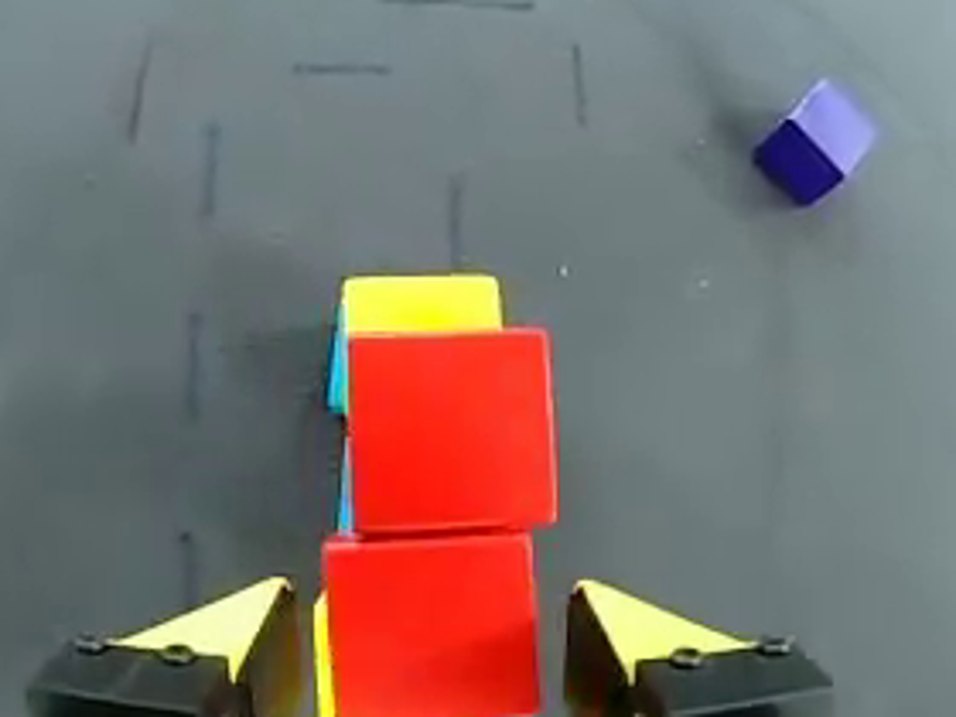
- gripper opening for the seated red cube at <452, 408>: 3.0 centimetres
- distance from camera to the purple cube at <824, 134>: 22.0 centimetres
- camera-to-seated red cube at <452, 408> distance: 10.5 centimetres
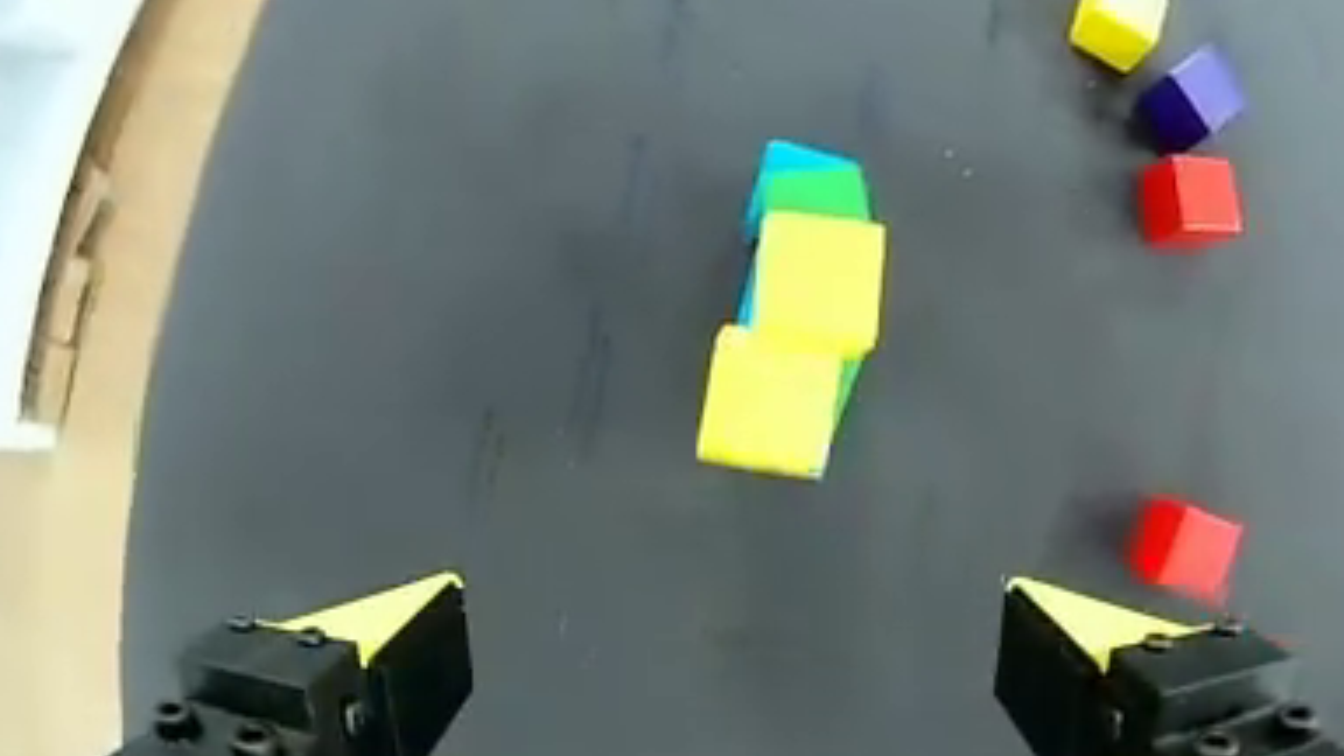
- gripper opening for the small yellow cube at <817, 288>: 3.1 centimetres
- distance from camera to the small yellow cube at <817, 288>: 17.9 centimetres
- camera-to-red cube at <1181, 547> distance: 22.0 centimetres
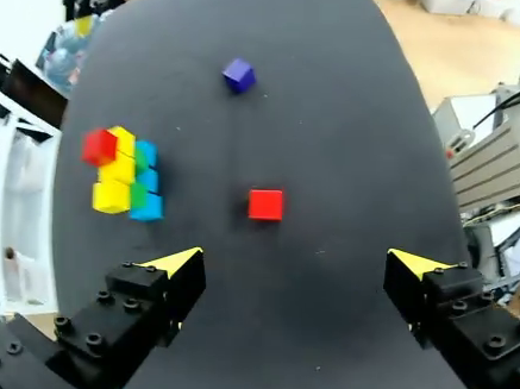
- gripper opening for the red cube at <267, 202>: 3.5 centimetres
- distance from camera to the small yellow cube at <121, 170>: 23.1 centimetres
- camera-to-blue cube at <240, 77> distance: 31.0 centimetres
